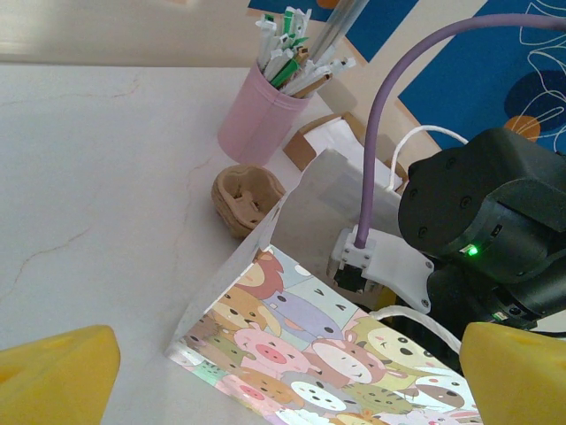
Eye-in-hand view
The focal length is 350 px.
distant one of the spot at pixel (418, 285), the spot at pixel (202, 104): The spot at pixel (202, 104)
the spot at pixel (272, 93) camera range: 496 mm
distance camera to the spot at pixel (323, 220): 290 mm
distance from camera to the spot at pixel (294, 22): 512 mm
